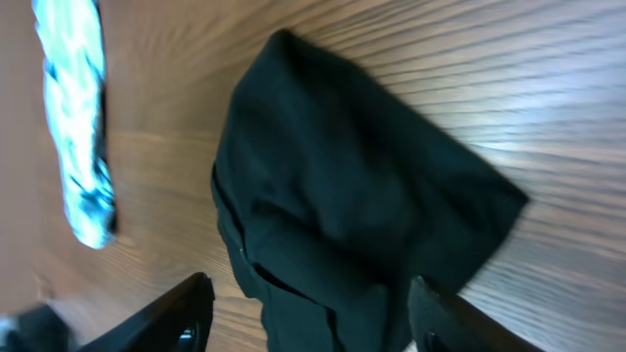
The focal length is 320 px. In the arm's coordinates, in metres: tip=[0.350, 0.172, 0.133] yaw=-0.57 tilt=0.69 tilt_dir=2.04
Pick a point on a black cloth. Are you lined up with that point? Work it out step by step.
Black cloth: at (362, 204)
Spot straight below the gripper: (417, 221)
Gap right in the image ~ -0.026 m
Gap up in the image ~ 0.009 m
Image right, in the arm's axes = (cos(yaw), sin(yaw)) = (cos(-0.57), sin(-0.57)) = (0.842, -0.540)
Image up, in the arm's axes = (-sin(yaw), cos(yaw)) = (0.540, 0.842)
Move = gap right * image right + gap up * image up = -0.026 * (0.842, -0.540) + 0.009 * (0.540, 0.842) = (-0.017, 0.022) m
New position = tip + move = (0.350, 0.172) + (-0.017, 0.022) = (0.333, 0.194) m
Length of the move = sqrt((-0.017)**2 + 0.022**2) = 0.028 m
Lined up (within 0.02 m)? 0.028 >= 0.02, so no
